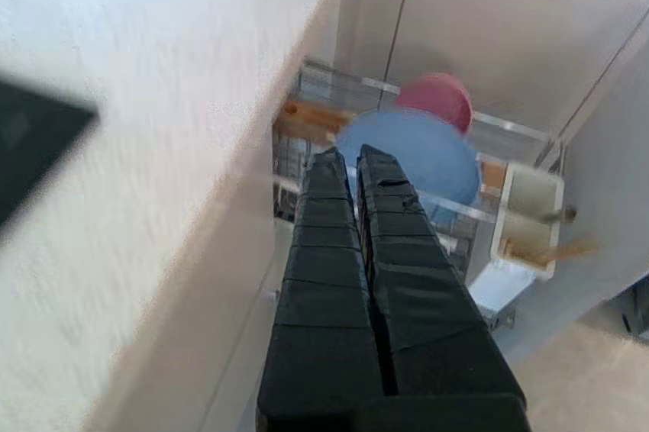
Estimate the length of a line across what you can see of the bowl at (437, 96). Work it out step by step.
Actual size ≈ 9.6 cm
Endpoints: (407, 83), (472, 111)
Size in pixels = √((472 - 407)² + (111 - 83)²) = 71 px
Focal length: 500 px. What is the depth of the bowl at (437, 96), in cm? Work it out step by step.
Distance = focal length · actual size / size in pixels = 500 · 9.6 / 71 = 67.6 cm
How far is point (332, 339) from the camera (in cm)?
7.6
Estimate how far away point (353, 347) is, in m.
0.074
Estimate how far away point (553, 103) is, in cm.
80.5
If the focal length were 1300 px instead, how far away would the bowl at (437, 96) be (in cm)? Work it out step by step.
Distance = focal length · actual size / size in pixels = 1300 · 9.6 / 71 = 175.8 cm
